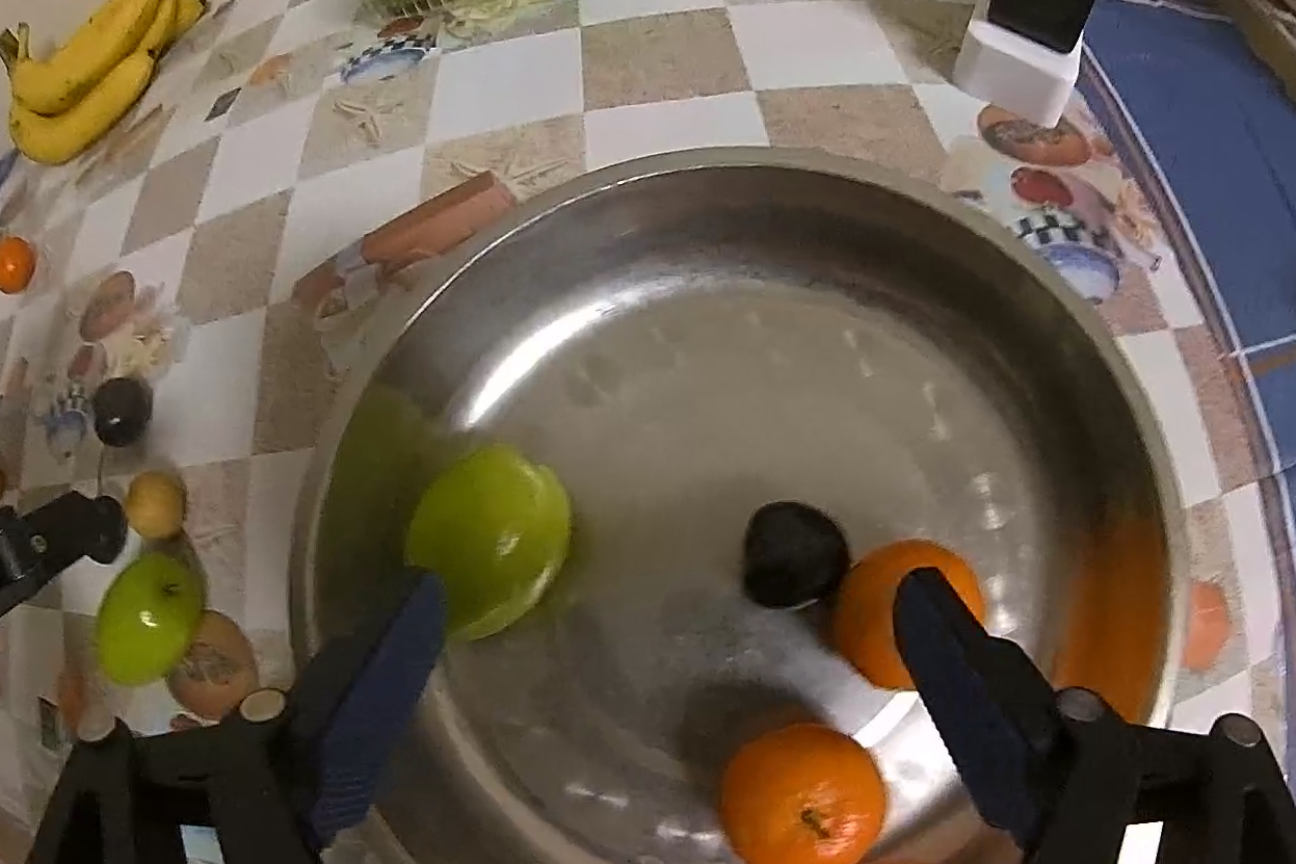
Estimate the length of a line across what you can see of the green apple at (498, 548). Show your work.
Physical size ≈ 4.0 cm
Edges: (450, 466), (532, 605)
Size in the image = √((532 − 450)² + (605 − 466)²) = 161 px
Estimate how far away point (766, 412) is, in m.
0.18
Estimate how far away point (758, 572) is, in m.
0.15
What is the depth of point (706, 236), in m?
0.19
